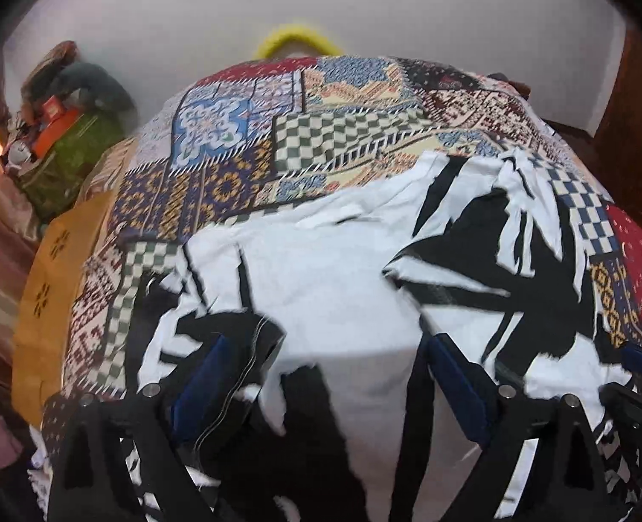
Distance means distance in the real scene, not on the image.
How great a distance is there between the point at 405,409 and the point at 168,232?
0.311 metres

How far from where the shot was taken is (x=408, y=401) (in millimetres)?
98

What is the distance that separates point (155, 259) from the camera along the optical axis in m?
0.272

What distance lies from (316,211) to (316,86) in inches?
12.49

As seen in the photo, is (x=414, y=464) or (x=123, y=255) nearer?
(x=414, y=464)

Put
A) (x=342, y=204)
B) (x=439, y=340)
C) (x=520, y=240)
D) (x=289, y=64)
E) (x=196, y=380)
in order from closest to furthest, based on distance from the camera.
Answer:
(x=196, y=380) → (x=439, y=340) → (x=520, y=240) → (x=342, y=204) → (x=289, y=64)

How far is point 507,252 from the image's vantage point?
122 millimetres

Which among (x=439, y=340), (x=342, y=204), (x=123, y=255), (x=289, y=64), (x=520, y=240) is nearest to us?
(x=439, y=340)

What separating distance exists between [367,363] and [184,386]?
0.256 ft

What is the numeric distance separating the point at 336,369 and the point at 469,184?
0.462 ft

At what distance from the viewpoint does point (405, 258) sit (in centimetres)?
12.6

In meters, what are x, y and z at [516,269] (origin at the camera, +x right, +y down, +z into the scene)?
(0.108, 0.004, 0.116)

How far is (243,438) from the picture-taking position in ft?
0.337

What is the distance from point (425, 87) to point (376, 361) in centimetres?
42.8

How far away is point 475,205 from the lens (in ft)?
0.464

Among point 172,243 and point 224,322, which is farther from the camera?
point 172,243

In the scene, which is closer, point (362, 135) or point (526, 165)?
point (526, 165)

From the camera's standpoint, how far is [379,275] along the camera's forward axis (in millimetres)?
136

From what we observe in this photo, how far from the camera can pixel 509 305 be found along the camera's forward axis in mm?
106

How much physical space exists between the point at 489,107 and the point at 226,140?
0.412 metres

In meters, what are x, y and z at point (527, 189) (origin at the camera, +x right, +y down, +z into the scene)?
(0.146, -0.052, 0.138)

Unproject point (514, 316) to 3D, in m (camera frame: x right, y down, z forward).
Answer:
(0.098, 0.028, 0.104)

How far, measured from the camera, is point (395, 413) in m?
0.097
